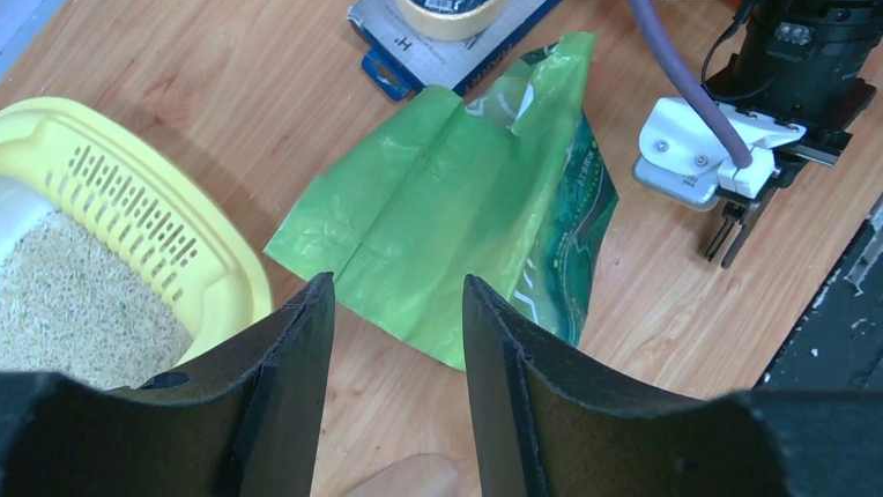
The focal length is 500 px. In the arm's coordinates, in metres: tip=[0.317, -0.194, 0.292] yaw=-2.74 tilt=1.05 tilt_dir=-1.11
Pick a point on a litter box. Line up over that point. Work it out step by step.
Litter box: at (51, 158)
Going straight down, the gripper lands at: (415, 290)
Error right in the picture ≈ -0.271 m
Error up in the picture ≈ 0.093 m
Picture right, in the arm's axes = (cos(yaw), sin(yaw)) = (cos(-2.74), sin(-2.74)) = (-0.920, -0.391)
Picture up, in the arm's axes = (-sin(yaw), cos(yaw)) = (0.391, -0.920)
Move = error right * picture right + error up * picture up = -0.271 * (-0.920, -0.391) + 0.093 * (0.391, -0.920) = (0.286, 0.020) m
New position = tip + move = (0.317, -0.194) + (0.286, 0.020) = (0.603, -0.174) m
Length of the move = sqrt(0.286^2 + 0.020^2) = 0.287 m
Lined up before moving (within 0.02 m)? 0.287 >= 0.02, so no
